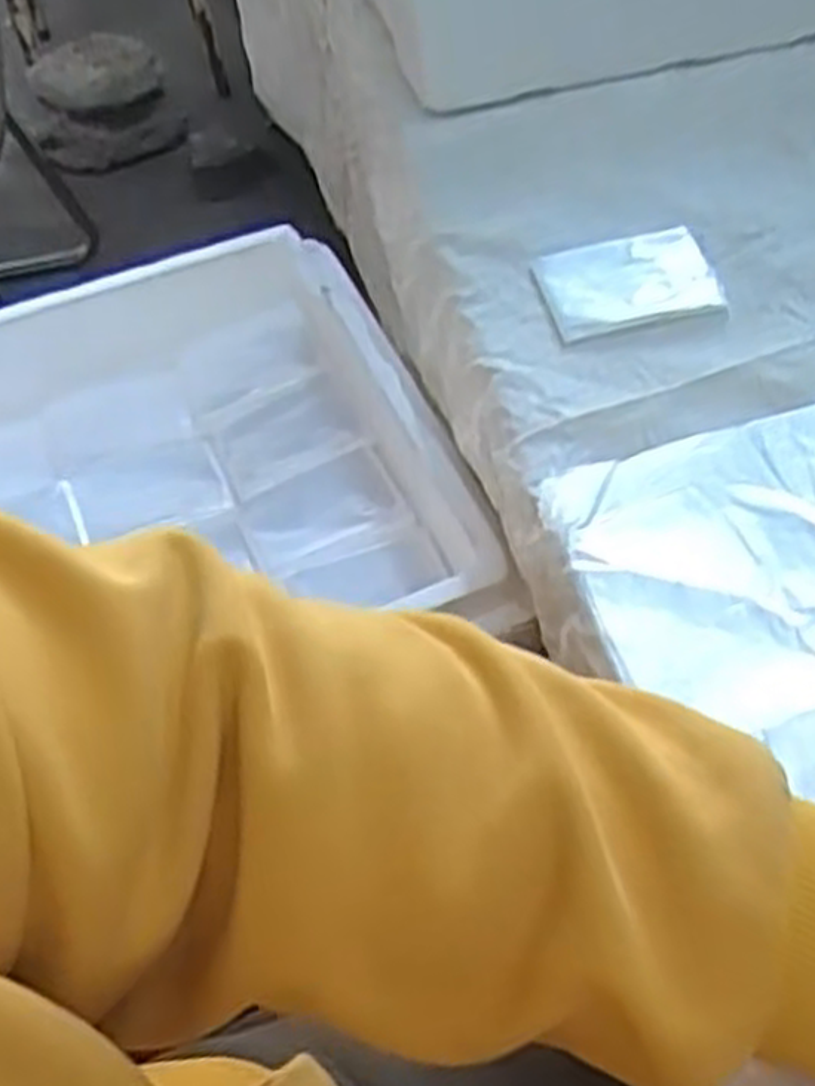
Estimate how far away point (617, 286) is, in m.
0.577
